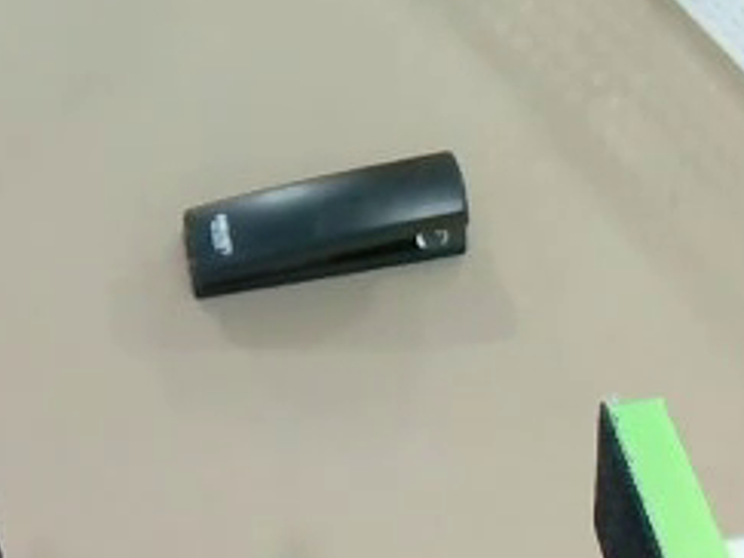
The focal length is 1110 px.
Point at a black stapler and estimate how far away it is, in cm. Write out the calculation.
Pixel: (329, 225)
Edges: (184, 250), (468, 200)
Span in the image = sqrt((468 - 184)**2 + (250 - 200)**2) = 288 px
Physical span ~ 11.4 cm
Distance from the camera = focal length * physical span / span in the image = 1110 * 11.4 / 288 = 43.9 cm
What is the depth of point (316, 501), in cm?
43.6
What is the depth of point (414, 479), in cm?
43.9
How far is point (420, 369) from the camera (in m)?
0.456
